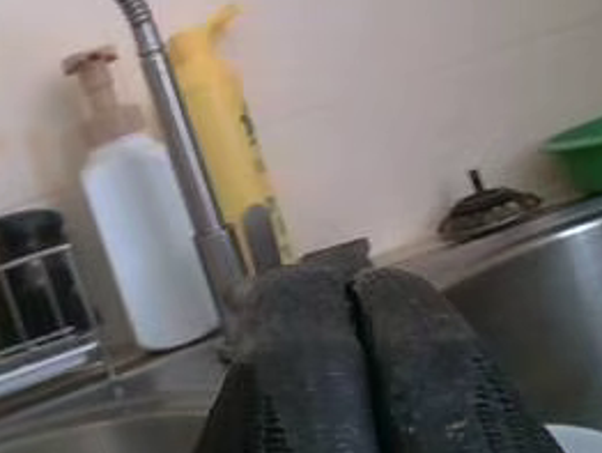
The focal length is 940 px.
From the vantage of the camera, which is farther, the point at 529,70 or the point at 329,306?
the point at 529,70

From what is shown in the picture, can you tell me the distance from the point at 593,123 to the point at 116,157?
0.380 m

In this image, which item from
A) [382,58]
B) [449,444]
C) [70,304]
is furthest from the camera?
[382,58]

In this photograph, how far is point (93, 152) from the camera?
1.825 feet

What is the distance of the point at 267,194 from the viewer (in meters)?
0.603

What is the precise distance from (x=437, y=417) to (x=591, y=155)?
0.588m

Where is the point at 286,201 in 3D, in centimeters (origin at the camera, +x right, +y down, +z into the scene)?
(-1.1, -1.7, 63.7)

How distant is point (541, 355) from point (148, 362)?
0.235 meters

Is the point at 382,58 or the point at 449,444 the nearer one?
the point at 449,444

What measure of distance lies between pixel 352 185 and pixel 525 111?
0.156 m

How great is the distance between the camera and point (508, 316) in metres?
0.566

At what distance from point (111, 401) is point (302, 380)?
458mm

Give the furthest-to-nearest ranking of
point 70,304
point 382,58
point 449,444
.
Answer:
point 382,58 > point 70,304 > point 449,444

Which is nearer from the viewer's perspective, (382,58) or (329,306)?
(329,306)

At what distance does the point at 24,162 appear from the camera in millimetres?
585

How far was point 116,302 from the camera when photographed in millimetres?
562

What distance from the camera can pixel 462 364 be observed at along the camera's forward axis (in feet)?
0.239

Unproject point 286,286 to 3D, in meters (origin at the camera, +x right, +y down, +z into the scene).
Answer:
(-0.001, 0.006, 0.087)

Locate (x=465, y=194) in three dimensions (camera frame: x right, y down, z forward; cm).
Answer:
(12.0, -2.4, 68.7)

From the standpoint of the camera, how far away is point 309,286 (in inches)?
3.40

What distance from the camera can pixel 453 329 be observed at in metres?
0.079

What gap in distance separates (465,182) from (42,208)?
30.2 centimetres

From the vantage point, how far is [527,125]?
27.98 inches
